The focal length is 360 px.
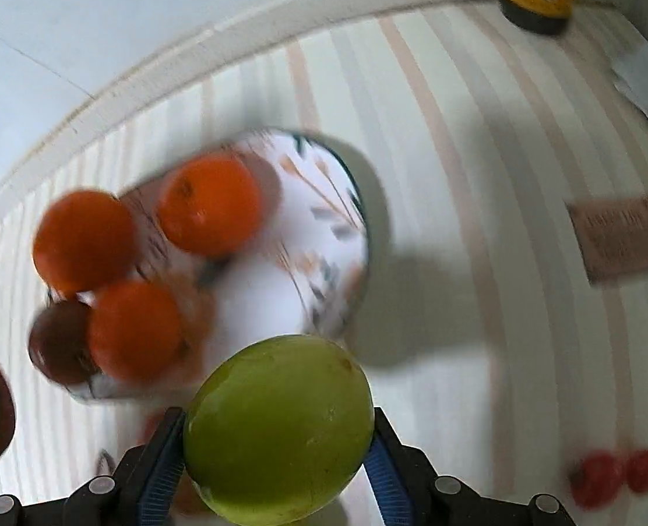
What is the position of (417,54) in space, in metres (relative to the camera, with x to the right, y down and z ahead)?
(0.074, -0.158, 0.232)

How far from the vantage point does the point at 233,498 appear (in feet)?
0.26

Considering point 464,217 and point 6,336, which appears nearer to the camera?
point 464,217

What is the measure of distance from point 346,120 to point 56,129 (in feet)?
1.04

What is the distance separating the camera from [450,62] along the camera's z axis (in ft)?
0.73

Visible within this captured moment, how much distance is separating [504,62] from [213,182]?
0.22 m

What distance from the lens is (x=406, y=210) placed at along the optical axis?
20.3 centimetres

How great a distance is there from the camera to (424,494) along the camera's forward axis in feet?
0.23

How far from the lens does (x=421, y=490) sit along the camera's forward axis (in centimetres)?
7.1

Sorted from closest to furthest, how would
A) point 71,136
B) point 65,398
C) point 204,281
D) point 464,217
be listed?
point 464,217
point 204,281
point 65,398
point 71,136

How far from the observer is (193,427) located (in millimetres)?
87

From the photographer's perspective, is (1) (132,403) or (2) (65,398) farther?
(2) (65,398)

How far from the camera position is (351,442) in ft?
0.28

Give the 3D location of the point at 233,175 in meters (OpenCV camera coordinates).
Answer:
(-0.047, -0.048, 0.186)

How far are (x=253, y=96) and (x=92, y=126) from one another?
19.1cm

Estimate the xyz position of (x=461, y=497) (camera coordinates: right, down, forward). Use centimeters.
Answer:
(3.5, 5.2, 6.7)

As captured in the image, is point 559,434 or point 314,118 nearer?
point 559,434

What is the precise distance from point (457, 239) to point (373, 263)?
0.05 m

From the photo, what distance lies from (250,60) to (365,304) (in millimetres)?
236

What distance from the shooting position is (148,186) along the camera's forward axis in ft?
0.79

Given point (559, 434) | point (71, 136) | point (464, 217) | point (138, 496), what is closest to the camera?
point (138, 496)

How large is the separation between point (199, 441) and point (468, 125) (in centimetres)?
22.3

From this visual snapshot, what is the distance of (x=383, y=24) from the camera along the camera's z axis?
25.0 centimetres
